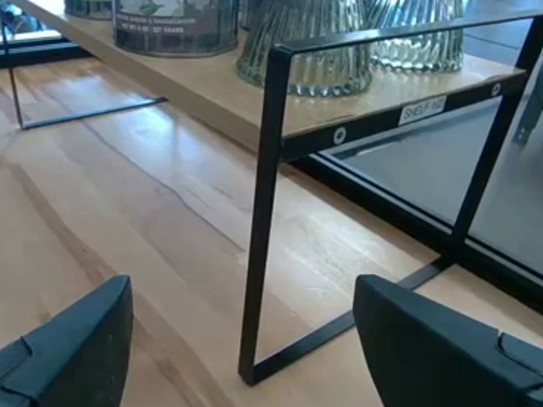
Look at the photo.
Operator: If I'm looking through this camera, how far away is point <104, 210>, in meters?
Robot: 0.388
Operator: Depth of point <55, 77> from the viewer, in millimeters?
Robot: 650
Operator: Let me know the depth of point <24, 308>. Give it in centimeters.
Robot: 28.5
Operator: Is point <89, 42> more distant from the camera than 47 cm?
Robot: no
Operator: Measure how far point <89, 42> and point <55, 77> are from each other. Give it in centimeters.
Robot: 41.4
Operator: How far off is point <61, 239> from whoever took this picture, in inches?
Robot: 13.7
